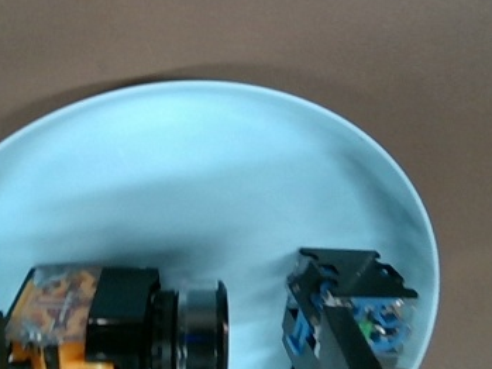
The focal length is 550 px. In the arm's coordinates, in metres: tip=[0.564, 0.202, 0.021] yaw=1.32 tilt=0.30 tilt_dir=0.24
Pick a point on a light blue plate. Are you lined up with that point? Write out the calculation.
Light blue plate: pixel (198, 179)
Going straight down, the gripper lands at: (166, 321)
Gap right in the image ≈ 0.016 m
Gap up in the image ≈ 0.032 m
Image right, in the arm's axes = (cos(yaw), sin(yaw)) = (cos(1.32), sin(1.32)) = (0.248, 0.969)
Image up, in the arm's axes = (-sin(yaw), cos(yaw)) = (-0.969, 0.248)
Move = gap right * image right + gap up * image up = 0.016 * (0.248, 0.969) + 0.032 * (-0.969, 0.248) = (-0.027, 0.023) m
Target = tip + move = (0.564, 0.202) + (-0.027, 0.023) = (0.537, 0.225) m
Distance to move = sqrt((-0.027)^2 + 0.023^2) = 0.035 m
Lined up (within 0.02 m)? 0.035 >= 0.02, so no
